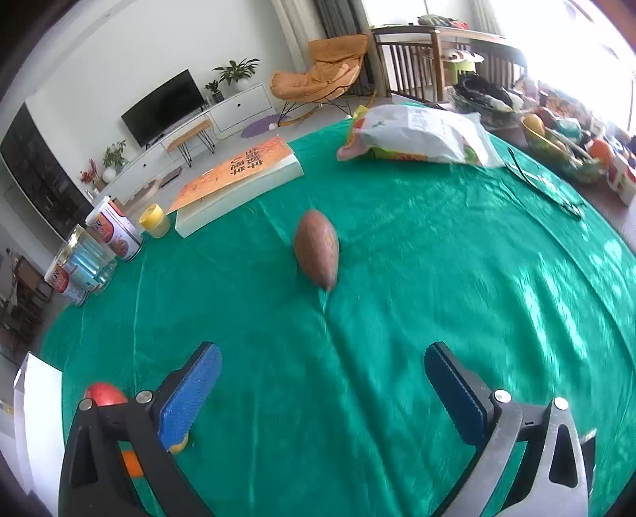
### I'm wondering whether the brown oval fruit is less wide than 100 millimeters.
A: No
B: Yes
B: Yes

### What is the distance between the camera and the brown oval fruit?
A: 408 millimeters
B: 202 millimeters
B: 202 millimeters

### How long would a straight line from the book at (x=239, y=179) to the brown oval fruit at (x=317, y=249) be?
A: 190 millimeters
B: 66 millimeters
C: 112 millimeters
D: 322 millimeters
A: 190 millimeters

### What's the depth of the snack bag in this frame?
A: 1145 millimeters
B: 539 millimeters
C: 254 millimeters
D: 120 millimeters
C: 254 millimeters

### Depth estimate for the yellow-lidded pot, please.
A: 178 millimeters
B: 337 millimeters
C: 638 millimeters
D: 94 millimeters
B: 337 millimeters

